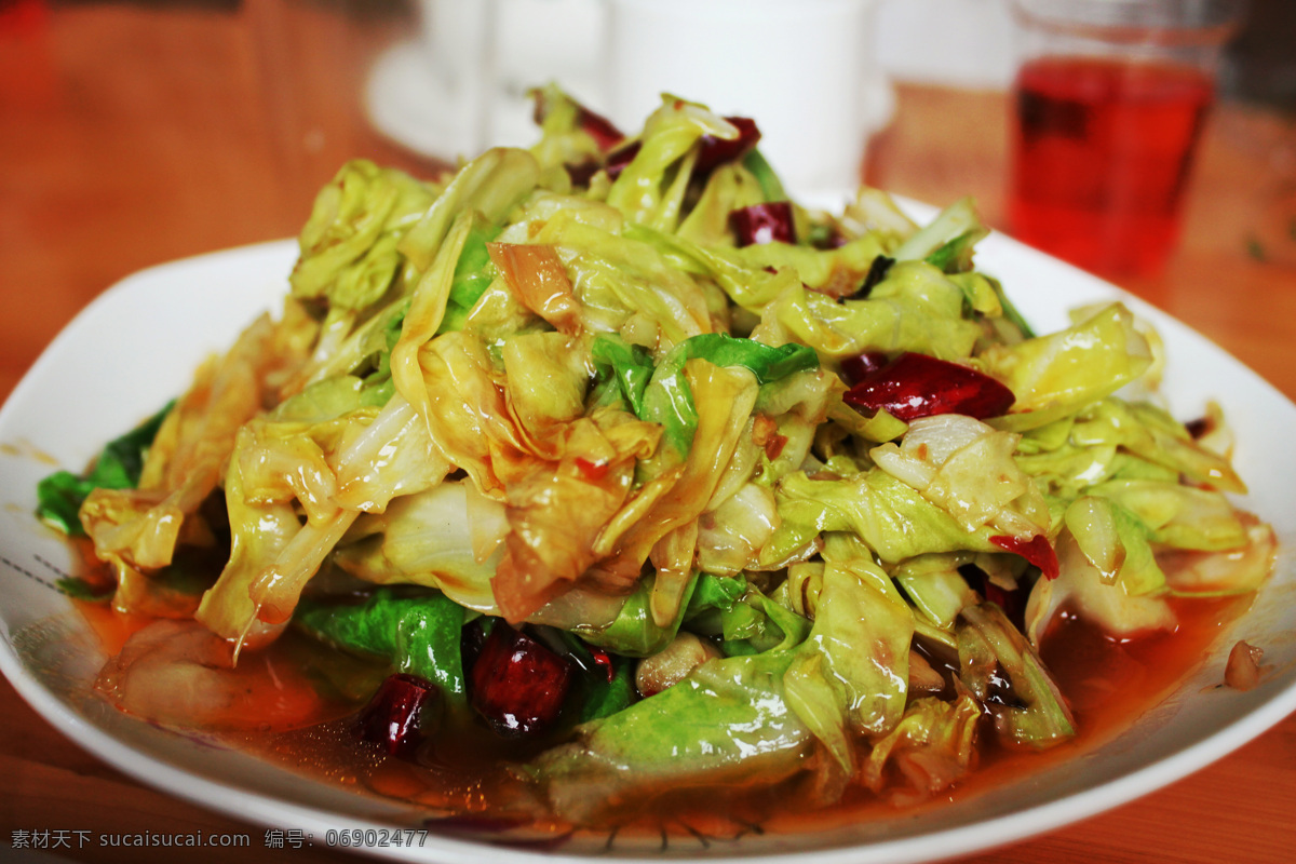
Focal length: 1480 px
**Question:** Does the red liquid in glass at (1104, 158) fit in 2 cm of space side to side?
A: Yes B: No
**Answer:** B

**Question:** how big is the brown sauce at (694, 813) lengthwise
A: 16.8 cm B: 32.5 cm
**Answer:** A

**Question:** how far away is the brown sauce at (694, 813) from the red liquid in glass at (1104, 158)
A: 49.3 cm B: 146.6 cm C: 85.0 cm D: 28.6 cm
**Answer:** D

